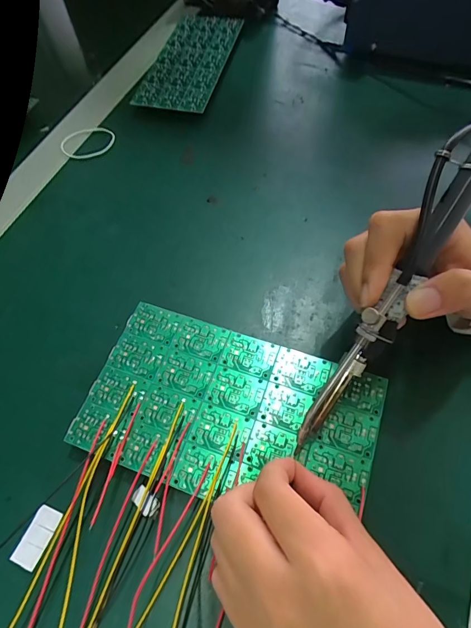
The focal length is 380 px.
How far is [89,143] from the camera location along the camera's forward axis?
37.8 cm

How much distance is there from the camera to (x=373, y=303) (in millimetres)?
196

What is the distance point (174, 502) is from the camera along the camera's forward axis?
0.223m

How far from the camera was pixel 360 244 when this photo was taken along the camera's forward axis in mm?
205

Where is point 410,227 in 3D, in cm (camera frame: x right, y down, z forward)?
(8.7, -4.3, 19.1)

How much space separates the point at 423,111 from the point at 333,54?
124 mm

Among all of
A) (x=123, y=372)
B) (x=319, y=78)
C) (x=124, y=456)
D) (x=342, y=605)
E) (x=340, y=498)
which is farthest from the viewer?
(x=319, y=78)

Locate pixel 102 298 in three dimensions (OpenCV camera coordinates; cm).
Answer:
(-10.1, -1.2, 29.3)

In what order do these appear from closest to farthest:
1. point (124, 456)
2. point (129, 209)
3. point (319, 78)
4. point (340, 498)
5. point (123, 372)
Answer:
1. point (340, 498)
2. point (124, 456)
3. point (123, 372)
4. point (129, 209)
5. point (319, 78)

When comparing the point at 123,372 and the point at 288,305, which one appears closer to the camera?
the point at 123,372

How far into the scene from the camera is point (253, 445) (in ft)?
0.739

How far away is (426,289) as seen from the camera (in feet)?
0.610

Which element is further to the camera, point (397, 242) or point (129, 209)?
point (129, 209)

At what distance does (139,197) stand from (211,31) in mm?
240

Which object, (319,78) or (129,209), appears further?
(319,78)

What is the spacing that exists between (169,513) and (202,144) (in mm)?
313

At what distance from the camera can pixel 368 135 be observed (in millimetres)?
363

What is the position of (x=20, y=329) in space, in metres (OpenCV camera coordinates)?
(-0.158, 0.011, 0.281)

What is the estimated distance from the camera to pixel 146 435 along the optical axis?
23.1 cm

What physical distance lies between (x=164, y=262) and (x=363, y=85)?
0.276m

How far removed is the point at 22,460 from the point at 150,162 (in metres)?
0.272

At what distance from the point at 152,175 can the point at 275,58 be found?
20.9 cm

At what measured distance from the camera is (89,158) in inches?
14.53
